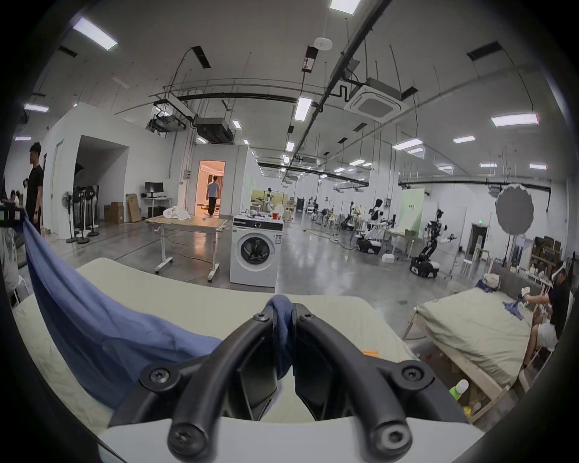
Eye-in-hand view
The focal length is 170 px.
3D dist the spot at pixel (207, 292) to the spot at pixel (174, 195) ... 6.39 metres.
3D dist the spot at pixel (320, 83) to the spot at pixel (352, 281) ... 5.56 metres.
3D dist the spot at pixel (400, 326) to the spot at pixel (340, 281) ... 1.22 metres.
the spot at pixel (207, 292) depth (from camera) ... 0.86 metres.
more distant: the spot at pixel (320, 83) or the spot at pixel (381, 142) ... The spot at pixel (381, 142).
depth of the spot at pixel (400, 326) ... 1.46 metres.
